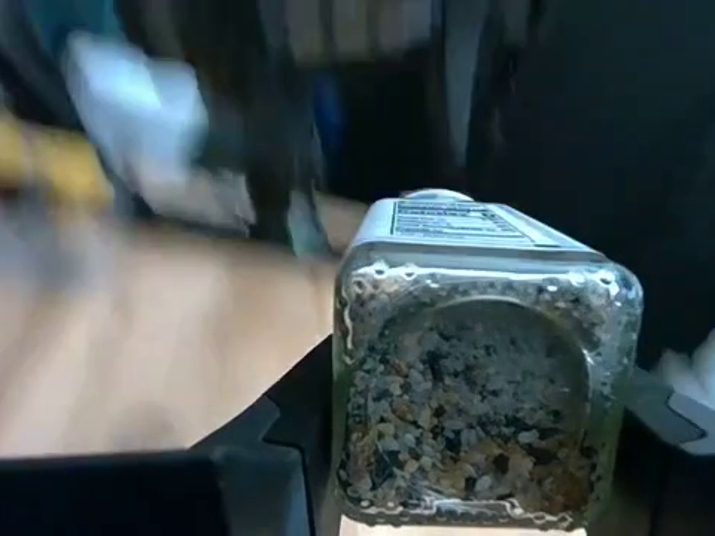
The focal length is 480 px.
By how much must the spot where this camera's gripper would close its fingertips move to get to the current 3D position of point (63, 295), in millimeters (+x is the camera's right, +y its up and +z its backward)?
(-272, -5, -328)

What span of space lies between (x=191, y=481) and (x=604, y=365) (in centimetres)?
5.3

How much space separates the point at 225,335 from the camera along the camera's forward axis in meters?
0.460

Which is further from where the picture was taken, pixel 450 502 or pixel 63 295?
pixel 63 295

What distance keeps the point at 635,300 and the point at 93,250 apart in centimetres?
50.8

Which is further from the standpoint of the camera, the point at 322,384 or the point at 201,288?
the point at 201,288

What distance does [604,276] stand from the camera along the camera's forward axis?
62mm

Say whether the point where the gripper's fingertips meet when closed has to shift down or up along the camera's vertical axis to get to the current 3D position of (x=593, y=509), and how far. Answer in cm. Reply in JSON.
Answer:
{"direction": "down", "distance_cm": 1.7}

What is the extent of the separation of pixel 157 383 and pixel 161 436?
51 mm

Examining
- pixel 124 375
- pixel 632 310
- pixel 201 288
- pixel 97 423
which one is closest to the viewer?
pixel 632 310

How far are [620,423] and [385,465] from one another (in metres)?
0.034

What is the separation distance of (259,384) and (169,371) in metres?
0.073

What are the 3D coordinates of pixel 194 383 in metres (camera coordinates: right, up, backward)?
(-0.130, -0.093, -0.400)

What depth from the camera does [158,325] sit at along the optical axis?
0.442 metres

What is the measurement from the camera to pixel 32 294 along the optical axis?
426mm

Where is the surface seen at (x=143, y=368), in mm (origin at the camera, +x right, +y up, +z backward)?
(-168, -80, -397)

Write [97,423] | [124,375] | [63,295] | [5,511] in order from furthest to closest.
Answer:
[63,295]
[124,375]
[97,423]
[5,511]

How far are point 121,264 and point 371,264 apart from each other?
1.607ft

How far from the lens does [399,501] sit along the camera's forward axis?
0.071 meters

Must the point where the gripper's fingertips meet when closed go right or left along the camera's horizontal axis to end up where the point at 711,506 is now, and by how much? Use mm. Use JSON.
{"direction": "right", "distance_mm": 16}

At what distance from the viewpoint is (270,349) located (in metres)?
0.466

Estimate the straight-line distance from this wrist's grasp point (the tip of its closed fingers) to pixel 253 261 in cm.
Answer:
49.9

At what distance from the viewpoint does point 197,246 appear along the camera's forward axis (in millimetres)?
572

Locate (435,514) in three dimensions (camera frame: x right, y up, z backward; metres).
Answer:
(0.012, -0.037, -0.071)

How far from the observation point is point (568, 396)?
64mm

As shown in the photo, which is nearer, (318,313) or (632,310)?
(632,310)

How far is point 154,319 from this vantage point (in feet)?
1.470
